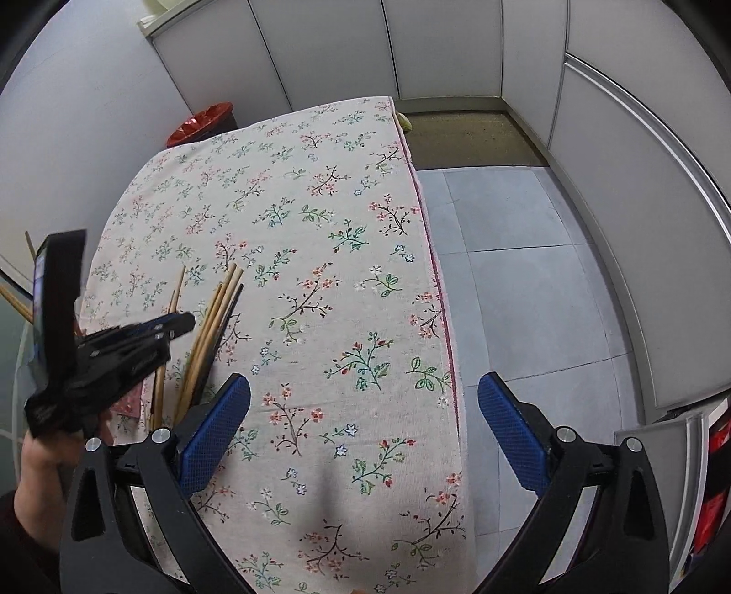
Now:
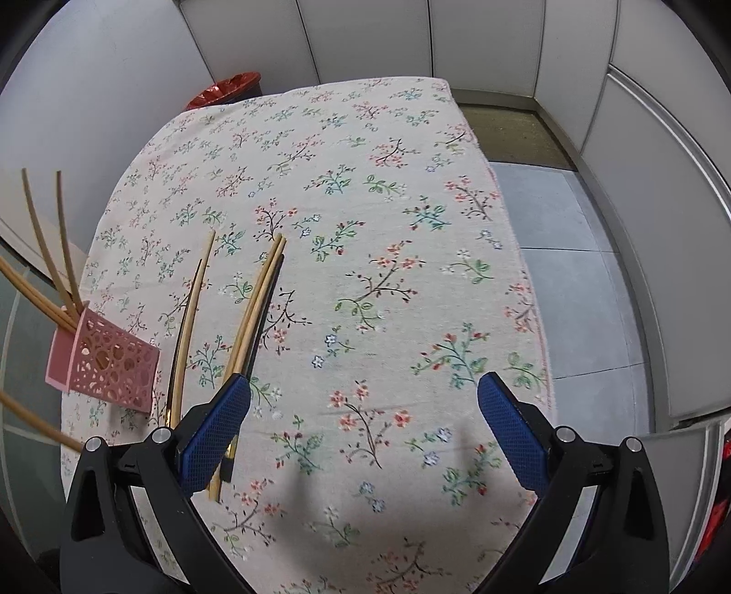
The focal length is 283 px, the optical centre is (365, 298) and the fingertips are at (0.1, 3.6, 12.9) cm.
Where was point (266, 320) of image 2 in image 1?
[221, 338]
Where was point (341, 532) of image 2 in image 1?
[275, 510]
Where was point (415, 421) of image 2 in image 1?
[327, 417]
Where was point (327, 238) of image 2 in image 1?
[267, 266]
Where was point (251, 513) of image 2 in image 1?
[211, 495]
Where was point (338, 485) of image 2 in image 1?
[270, 469]
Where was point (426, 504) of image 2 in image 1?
[340, 490]
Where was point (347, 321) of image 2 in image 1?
[277, 336]
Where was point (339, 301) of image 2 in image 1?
[272, 319]
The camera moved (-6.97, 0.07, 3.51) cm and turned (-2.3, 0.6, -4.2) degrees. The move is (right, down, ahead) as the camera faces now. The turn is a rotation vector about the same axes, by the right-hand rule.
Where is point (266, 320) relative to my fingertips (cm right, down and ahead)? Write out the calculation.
Match in image 1: (221, 338)
Lens distortion: too large to triangulate
Depth by eye ≈ 22.1 cm
Right of the camera ≈ -8.1 cm
Down from the camera ≈ 1.7 cm
Offset = (right, down, depth) - fingertips = (-8.1, 1.7, 22.1) - (0.1, 3.6, 12.9) = (-8.2, -1.9, 9.2) cm
Would the fingertips close on that exact spot? no
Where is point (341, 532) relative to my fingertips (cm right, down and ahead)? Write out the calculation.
Match in image 1: (275, 510)
Lens distortion: too large to triangulate
Depth by eye ≈ 13.9 cm
Right of the camera ≈ -1.6 cm
Down from the camera ≈ 15.5 cm
Offset = (right, down, depth) - fingertips = (-1.6, 15.5, 13.9) - (0.1, 3.6, 12.9) = (-1.7, 11.9, 1.0) cm
Would the fingertips close on that exact spot? no
